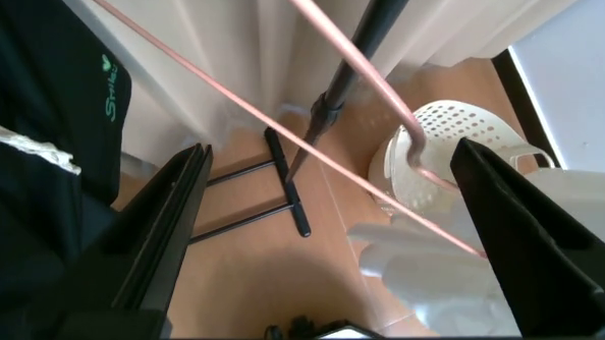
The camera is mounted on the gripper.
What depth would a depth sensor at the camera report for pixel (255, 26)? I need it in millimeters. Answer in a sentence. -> Judging by eye, pixel (255, 26) is 584 millimetres from the camera.
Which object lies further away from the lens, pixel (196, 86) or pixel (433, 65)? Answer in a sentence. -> Looking at pixel (196, 86) and pixel (433, 65), the one further back is pixel (433, 65).
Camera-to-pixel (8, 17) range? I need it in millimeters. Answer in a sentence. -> The camera sees pixel (8, 17) at a depth of 306 millimetres.
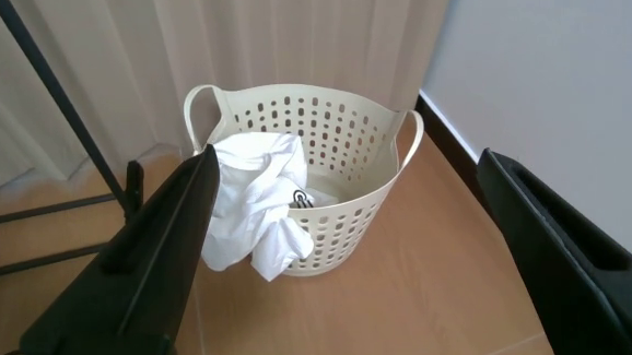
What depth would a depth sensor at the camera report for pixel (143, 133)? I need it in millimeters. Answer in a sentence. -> Judging by eye, pixel (143, 133) is 1048 millimetres from the camera.
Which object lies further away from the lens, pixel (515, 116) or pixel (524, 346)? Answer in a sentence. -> Looking at pixel (515, 116) and pixel (524, 346), the one further back is pixel (515, 116).
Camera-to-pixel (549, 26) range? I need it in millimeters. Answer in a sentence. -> The camera sees pixel (549, 26) at a depth of 740 millimetres.
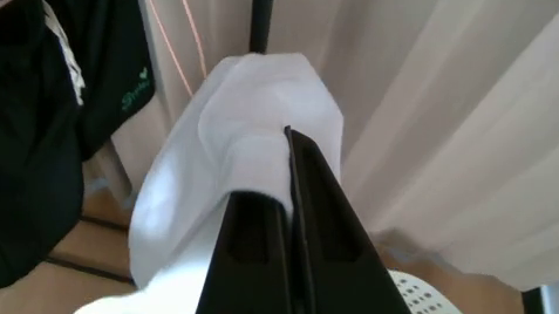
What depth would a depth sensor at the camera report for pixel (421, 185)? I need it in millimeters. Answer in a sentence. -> Judging by eye, pixel (421, 185) is 925 millimetres from the camera.
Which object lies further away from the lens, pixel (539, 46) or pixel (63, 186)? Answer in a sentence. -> Looking at pixel (539, 46) and pixel (63, 186), the one further back is pixel (63, 186).
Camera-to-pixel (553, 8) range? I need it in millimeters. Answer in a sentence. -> The camera sees pixel (553, 8) at a depth of 501 millimetres.
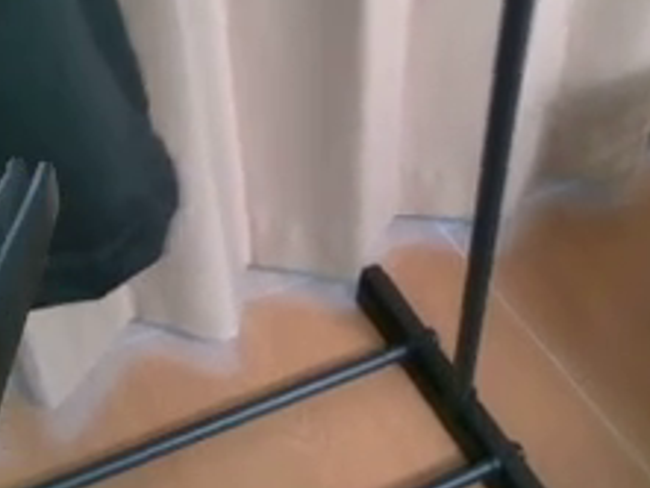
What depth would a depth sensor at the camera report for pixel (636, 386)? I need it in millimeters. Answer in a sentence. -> Judging by eye, pixel (636, 386) is 1038 millimetres from the camera.
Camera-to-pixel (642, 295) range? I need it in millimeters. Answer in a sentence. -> The camera sees pixel (642, 295) at a depth of 1142 millimetres.
